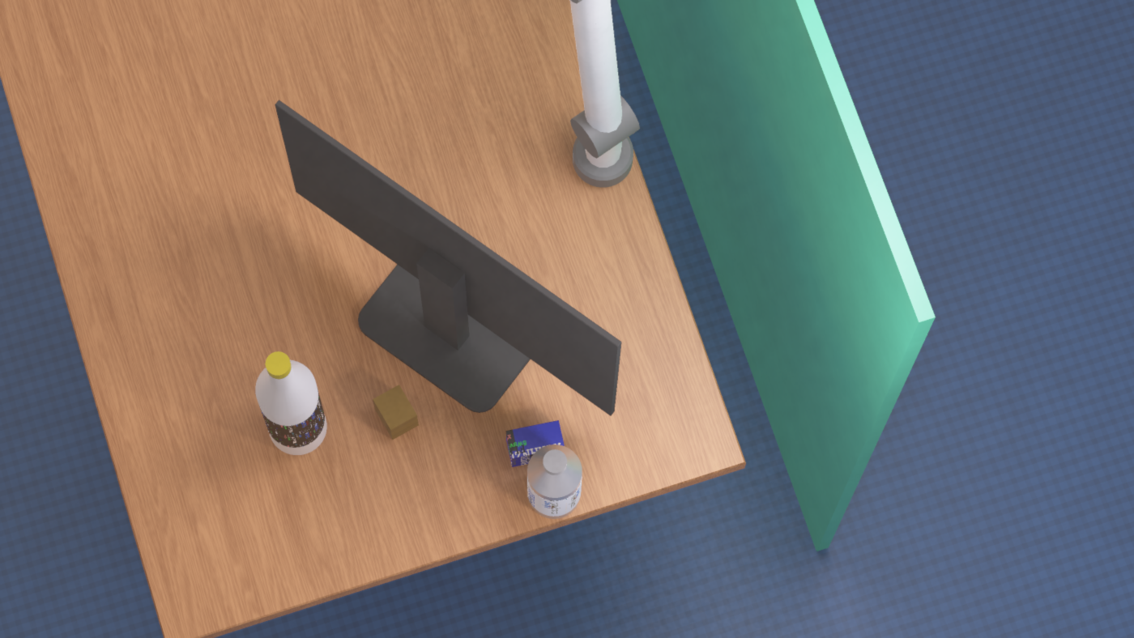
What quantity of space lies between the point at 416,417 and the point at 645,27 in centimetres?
106.0

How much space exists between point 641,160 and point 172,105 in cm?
101.4

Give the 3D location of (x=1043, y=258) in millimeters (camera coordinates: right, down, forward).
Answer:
(769, -97, 4560)

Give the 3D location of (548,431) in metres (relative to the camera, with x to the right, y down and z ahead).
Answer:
(-0.024, 0.146, 3.651)

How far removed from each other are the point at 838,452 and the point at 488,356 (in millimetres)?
565

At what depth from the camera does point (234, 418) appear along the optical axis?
12.147 feet

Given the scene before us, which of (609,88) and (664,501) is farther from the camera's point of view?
(664,501)

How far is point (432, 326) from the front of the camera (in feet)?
12.151

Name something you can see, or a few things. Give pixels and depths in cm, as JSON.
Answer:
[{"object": "bottle", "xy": [554, 481], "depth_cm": 353.6}, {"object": "block", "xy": [395, 412], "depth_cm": 365.4}]

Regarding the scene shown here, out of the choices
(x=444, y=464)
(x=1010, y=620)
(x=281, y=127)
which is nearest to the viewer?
(x=281, y=127)

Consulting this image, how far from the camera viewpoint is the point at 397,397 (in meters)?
3.659

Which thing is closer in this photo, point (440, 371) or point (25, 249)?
point (440, 371)

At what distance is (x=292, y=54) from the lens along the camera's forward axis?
3853 mm

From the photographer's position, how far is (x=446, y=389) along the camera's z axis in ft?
12.161

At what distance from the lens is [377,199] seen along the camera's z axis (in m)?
3.450

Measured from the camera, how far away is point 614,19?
184.00 inches

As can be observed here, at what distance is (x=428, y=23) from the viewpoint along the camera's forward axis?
3.868 metres

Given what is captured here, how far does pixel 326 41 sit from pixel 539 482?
72.5 cm
